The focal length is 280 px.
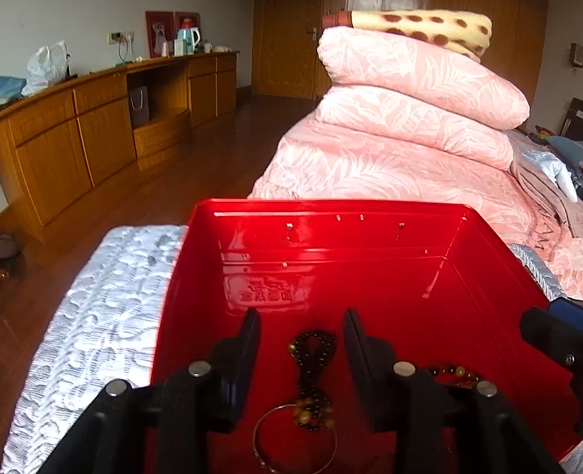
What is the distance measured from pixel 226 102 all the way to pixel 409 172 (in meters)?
2.300

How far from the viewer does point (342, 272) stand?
25.3 centimetres

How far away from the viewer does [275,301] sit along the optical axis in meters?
0.223

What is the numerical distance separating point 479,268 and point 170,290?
25.1 centimetres

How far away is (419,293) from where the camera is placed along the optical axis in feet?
0.772

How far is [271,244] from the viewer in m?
0.243

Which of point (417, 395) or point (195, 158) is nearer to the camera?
point (417, 395)

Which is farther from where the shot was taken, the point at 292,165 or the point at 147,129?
the point at 147,129

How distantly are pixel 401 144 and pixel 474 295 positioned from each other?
610 millimetres

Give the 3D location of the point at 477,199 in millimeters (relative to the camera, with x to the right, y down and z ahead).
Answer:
(442, -95, 568)

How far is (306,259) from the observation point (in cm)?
25.6

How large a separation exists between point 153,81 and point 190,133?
1.746 feet

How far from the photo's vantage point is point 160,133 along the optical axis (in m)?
1.627

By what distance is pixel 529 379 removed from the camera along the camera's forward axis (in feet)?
0.450

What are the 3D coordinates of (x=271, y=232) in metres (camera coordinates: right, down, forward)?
(-0.017, -0.004, 0.236)

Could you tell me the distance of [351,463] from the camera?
122 millimetres

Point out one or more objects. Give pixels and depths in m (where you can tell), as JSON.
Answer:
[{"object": "dark bead string", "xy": [311, 374]}, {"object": "thin metal bangle", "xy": [295, 443]}, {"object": "red box", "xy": [392, 268], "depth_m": 0.260}]

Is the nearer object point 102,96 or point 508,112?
point 508,112
